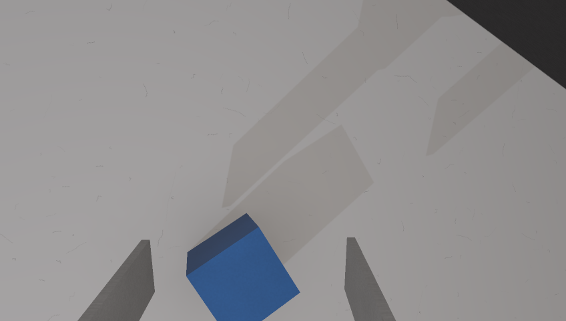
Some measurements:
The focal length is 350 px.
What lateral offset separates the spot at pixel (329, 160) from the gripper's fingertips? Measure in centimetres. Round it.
4 to the right
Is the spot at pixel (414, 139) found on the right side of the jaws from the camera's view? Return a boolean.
True
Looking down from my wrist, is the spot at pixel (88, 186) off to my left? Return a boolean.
True
